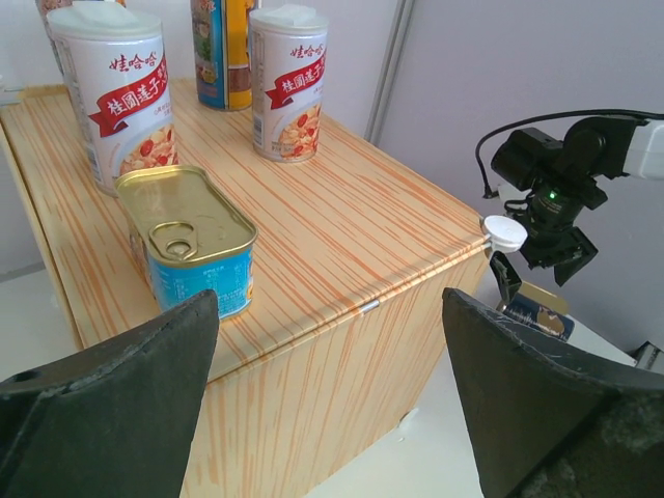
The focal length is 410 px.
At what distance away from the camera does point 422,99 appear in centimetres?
90.1

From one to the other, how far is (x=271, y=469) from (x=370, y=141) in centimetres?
84.9

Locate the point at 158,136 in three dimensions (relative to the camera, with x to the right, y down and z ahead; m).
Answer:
(-0.130, -0.083, 0.295)

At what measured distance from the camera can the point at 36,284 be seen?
596 mm

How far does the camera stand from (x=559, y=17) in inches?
26.09

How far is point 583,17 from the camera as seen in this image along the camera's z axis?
2.099 ft

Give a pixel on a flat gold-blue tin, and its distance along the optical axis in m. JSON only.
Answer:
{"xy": [192, 244], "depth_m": 0.199}

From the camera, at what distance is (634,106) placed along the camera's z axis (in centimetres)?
63.3

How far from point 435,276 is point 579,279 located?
64.9cm

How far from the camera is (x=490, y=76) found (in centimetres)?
77.7

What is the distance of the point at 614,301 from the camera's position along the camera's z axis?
0.758 m

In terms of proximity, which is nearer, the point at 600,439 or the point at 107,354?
the point at 600,439

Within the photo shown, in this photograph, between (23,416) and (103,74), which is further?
(103,74)

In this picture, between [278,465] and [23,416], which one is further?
[278,465]

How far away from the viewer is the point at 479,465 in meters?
0.113

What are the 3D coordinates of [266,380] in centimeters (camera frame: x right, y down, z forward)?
(-3.9, 7.4, 22.7)

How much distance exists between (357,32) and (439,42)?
171 millimetres

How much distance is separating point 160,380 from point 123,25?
0.242m
